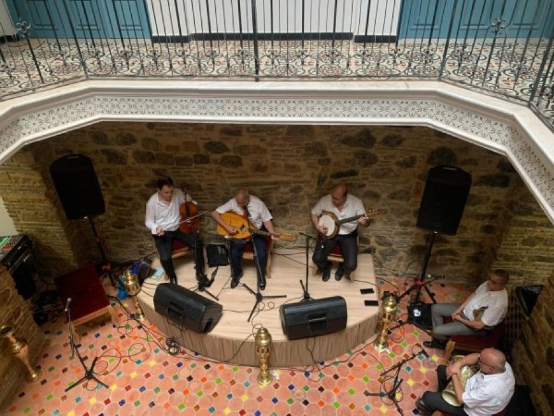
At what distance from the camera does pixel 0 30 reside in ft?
15.2

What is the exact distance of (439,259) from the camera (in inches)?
225

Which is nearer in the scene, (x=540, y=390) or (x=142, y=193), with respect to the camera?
(x=540, y=390)

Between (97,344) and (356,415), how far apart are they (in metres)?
3.26

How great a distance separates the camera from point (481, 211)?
16.9 ft

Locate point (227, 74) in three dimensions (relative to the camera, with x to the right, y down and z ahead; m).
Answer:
(-0.46, -1.24, 3.77)

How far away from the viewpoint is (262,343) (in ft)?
14.1

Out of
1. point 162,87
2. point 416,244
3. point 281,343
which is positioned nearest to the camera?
point 162,87

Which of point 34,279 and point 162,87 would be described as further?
point 34,279

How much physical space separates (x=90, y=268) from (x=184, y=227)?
4.46ft

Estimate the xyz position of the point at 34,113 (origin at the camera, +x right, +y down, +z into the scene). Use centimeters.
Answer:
(-219, -85, 368)

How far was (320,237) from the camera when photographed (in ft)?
17.4

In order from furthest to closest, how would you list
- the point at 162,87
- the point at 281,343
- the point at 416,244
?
1. the point at 416,244
2. the point at 281,343
3. the point at 162,87

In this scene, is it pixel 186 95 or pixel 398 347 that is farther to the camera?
pixel 398 347

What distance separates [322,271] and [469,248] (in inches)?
79.7

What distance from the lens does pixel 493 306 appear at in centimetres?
425

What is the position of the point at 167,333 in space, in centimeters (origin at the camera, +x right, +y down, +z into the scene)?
(-138, 159, 516)

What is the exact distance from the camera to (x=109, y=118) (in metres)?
3.97

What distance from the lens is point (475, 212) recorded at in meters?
5.17

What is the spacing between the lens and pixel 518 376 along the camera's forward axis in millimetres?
4535

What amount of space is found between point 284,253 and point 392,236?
5.02 feet

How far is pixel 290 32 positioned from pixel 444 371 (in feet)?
13.3

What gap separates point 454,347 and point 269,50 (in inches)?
151
